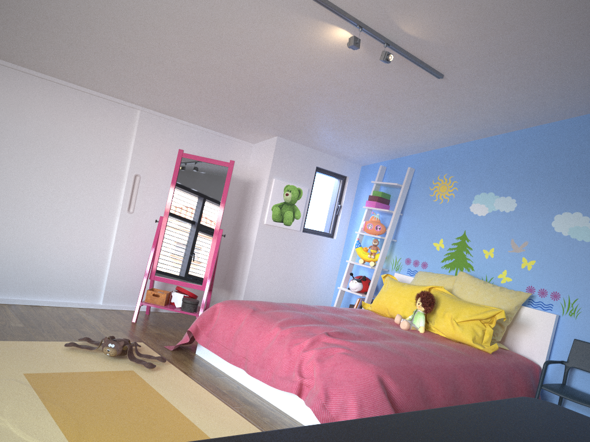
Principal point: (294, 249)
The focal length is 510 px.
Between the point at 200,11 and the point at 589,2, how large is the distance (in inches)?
80.8

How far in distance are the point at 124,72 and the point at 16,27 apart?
725 millimetres

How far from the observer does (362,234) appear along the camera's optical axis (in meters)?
5.12

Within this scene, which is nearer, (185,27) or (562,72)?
(185,27)

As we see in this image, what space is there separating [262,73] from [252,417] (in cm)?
230

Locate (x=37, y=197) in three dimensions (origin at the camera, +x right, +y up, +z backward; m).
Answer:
(-1.99, 0.40, -3.94)

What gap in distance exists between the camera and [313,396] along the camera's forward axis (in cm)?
254

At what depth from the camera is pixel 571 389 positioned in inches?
141

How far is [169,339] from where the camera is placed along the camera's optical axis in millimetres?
3894

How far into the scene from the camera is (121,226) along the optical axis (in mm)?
4383

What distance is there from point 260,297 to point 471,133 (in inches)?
97.0

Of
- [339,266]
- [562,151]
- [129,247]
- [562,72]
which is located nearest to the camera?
[562,72]

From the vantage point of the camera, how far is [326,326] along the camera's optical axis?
3.22 metres

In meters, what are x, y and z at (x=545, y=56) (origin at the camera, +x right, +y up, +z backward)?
(1.54, 1.19, -3.13)

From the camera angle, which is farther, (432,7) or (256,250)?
(256,250)

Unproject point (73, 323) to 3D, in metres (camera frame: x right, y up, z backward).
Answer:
(-1.64, -0.55, -3.78)

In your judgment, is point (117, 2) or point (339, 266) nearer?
point (117, 2)

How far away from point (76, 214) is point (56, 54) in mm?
1250

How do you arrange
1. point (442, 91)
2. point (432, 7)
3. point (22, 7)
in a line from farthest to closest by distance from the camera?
point (442, 91)
point (22, 7)
point (432, 7)

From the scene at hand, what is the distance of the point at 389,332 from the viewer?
11.6ft

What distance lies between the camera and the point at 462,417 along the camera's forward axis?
3.23ft

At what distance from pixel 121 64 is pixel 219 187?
4.07 feet

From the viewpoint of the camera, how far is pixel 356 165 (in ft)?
18.3
